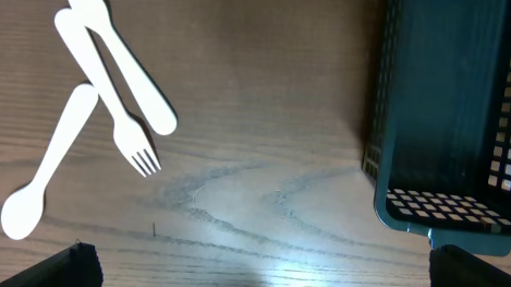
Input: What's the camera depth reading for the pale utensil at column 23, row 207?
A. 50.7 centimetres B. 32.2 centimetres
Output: B
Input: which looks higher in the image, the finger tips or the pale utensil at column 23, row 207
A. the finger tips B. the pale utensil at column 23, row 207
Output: B
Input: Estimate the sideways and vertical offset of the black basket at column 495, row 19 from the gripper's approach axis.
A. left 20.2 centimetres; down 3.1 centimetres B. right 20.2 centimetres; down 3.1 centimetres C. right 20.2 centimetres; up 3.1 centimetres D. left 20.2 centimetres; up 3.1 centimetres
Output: C
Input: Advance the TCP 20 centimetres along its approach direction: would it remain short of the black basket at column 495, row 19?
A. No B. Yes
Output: B
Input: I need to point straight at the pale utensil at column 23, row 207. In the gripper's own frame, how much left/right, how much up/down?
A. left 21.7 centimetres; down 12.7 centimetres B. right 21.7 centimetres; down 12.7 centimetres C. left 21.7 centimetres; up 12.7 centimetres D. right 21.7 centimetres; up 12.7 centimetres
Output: A
